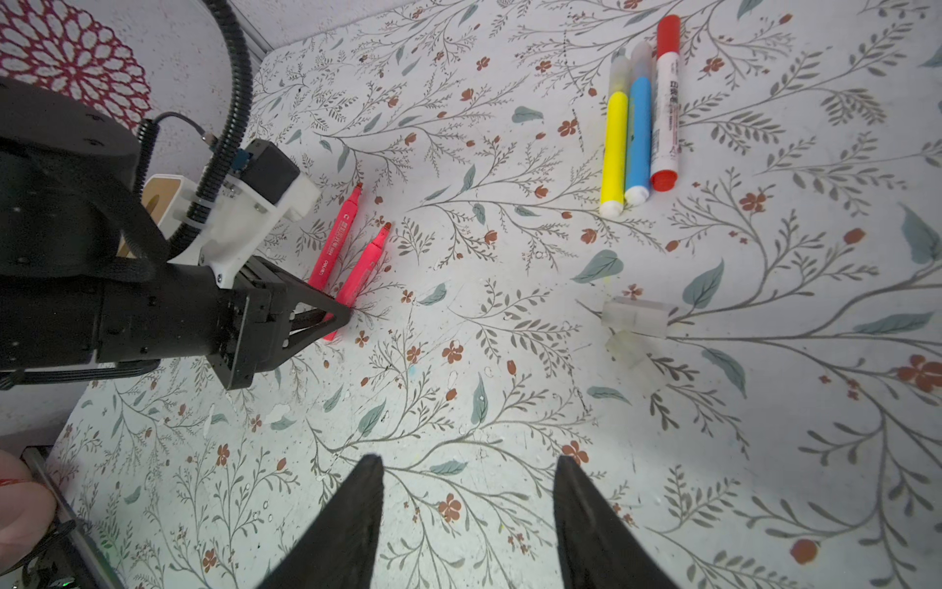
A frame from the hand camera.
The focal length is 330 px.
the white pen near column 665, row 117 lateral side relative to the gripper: Right
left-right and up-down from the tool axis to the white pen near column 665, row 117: 14 cm right / 8 cm up
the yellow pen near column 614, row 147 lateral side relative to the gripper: Right
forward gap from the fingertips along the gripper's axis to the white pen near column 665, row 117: 19 cm
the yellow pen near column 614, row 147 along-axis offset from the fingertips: 20 cm
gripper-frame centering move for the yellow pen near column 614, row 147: 11 cm right / 6 cm up
